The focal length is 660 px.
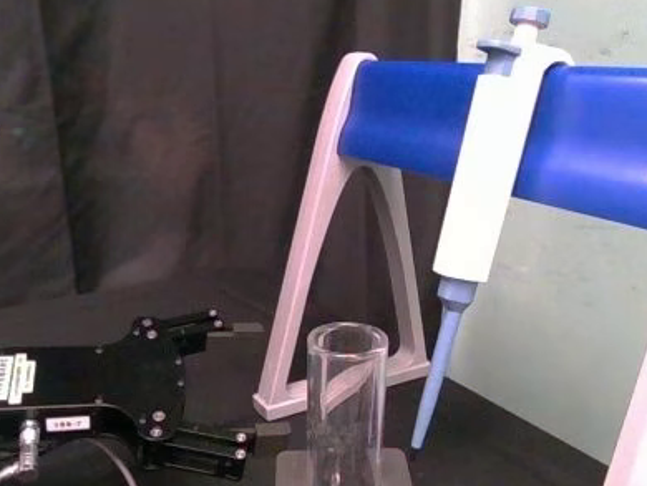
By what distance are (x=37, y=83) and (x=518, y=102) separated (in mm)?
532

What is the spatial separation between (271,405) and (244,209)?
0.379 meters

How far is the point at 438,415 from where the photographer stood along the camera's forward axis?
20.89 inches

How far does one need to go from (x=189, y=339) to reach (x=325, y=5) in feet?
1.787

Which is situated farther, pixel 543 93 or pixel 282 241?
pixel 282 241

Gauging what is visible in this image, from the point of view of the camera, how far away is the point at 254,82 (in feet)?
2.609

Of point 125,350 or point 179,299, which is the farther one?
point 179,299

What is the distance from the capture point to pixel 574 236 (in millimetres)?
810

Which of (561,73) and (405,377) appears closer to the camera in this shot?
(561,73)

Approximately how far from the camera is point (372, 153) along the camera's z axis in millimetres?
450

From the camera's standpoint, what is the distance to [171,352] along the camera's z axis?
0.357 m

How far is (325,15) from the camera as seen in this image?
0.800 meters

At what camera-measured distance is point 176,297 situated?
0.756 m

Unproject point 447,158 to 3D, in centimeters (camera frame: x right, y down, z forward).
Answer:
(7.2, -4.9, 38.9)

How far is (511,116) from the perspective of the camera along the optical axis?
32.1cm

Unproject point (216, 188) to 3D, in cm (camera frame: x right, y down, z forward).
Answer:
(-13.5, -6.9, 82.1)

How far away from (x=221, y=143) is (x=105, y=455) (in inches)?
17.48
